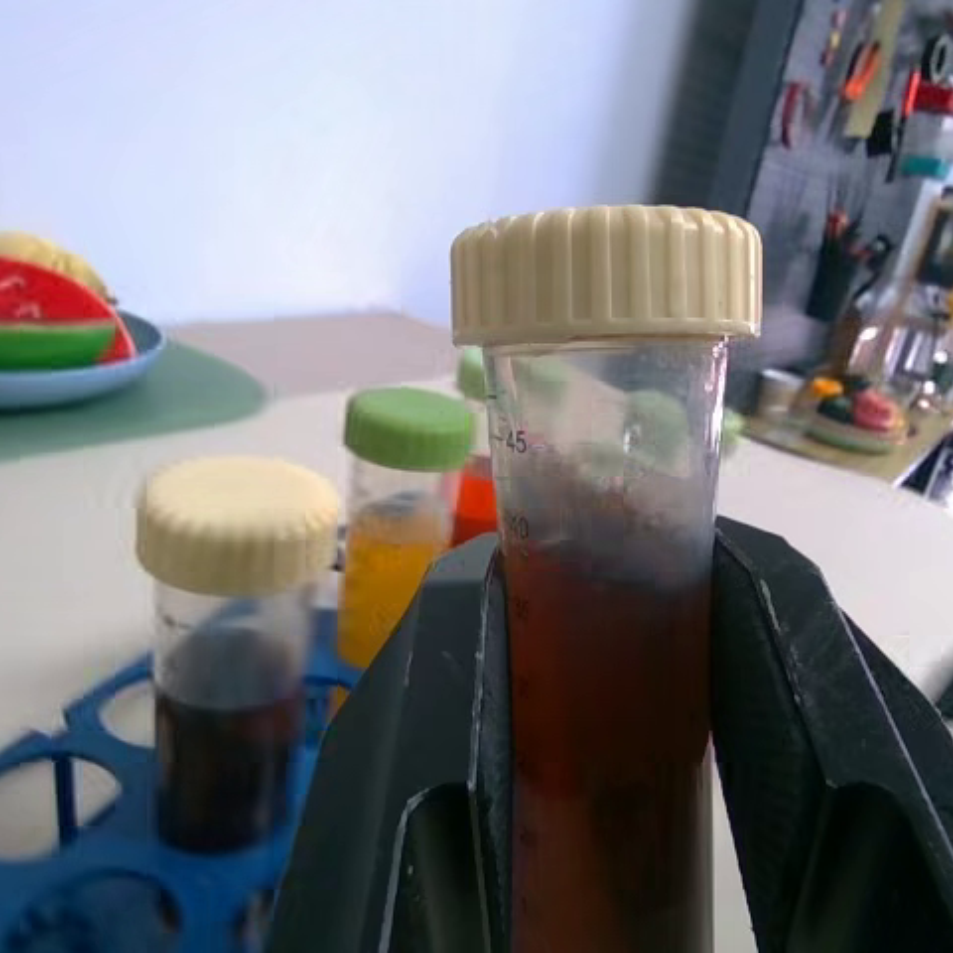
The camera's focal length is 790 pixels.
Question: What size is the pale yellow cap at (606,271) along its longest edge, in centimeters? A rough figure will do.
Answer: 3

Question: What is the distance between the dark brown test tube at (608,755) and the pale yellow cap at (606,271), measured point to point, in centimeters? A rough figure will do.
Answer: 5

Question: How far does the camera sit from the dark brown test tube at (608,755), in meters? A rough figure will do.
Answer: 0.08

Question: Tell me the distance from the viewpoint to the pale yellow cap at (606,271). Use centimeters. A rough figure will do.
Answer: 7

